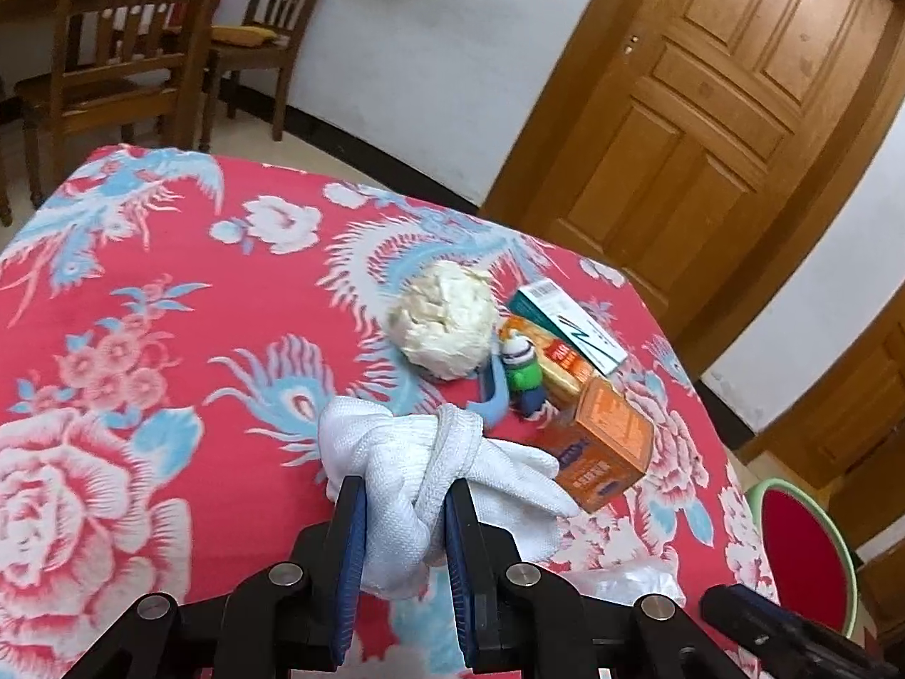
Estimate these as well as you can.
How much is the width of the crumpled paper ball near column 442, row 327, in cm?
about 6.0cm
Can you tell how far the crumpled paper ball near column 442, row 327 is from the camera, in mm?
about 222mm
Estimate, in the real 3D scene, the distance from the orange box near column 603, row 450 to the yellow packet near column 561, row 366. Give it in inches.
about 3.0in
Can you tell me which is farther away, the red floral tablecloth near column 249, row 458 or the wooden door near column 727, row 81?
the wooden door
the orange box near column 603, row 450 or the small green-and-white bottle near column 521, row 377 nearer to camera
the orange box
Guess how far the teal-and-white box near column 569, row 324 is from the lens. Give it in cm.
about 30.1cm
